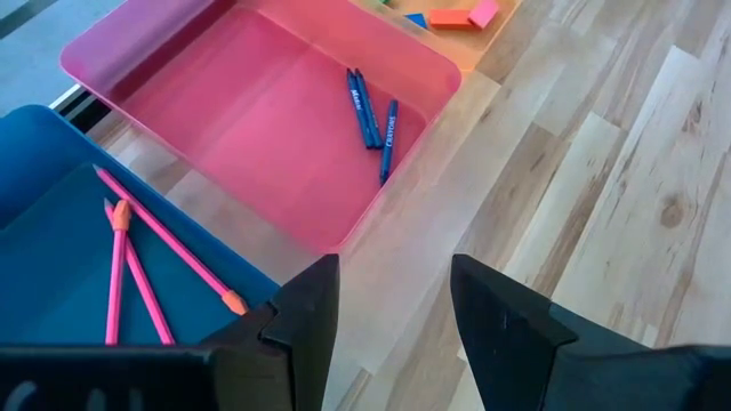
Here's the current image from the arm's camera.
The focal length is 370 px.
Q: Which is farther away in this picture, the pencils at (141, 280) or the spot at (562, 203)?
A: The spot at (562, 203).
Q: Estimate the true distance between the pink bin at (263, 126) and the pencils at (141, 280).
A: Around 16.0 cm.
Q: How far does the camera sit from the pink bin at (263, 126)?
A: Around 33.3 cm.
